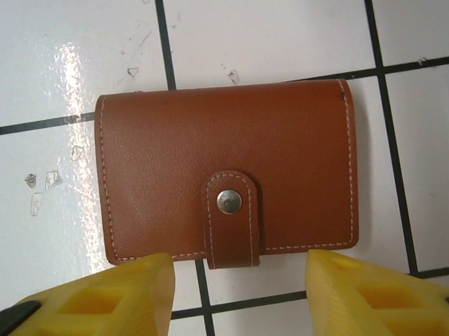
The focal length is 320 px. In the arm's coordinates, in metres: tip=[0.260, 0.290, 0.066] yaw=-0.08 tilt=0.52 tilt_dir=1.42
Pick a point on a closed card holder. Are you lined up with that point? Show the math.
Closed card holder: at (216, 148)
Where the gripper would land: (235, 243)
Error right in the picture ~ -0.007 m
Error up in the picture ~ 0.039 m
Picture right, in the arm's axes = (cos(yaw), sin(yaw)) = (cos(-0.08), sin(-0.08)) = (0.997, -0.080)
Picture up, in the arm's axes = (-sin(yaw), cos(yaw)) = (0.080, 0.997)
Move = error right * picture right + error up * picture up = -0.007 * (0.997, -0.080) + 0.039 * (0.080, 0.997) = (-0.004, 0.039) m
New position = tip + move = (0.260, 0.290) + (-0.004, 0.039) = (0.256, 0.329) m
Length of the move = sqrt((-0.004)**2 + 0.039**2) = 0.039 m
Lined up (within 0.02 m)? 0.039 >= 0.02, so no
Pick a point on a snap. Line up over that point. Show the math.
Snap: at (229, 202)
Where the gripper would land: (235, 243)
Error right in the picture ~ -0.002 m
Error up in the picture ~ 0.017 m
Picture right, in the arm's axes = (cos(yaw), sin(yaw)) = (cos(-0.08), sin(-0.08)) = (0.997, -0.080)
Picture up, in the arm's axes = (-sin(yaw), cos(yaw)) = (0.080, 0.997)
Move = error right * picture right + error up * picture up = -0.002 * (0.997, -0.080) + 0.017 * (0.080, 0.997) = (-0.001, 0.017) m
New position = tip + move = (0.260, 0.290) + (-0.001, 0.017) = (0.259, 0.307) m
Length of the move = sqrt((-0.001)**2 + 0.017**2) = 0.017 m
Lined up to begin with (within 0.02 m)? 0.017 < 0.02, so yes
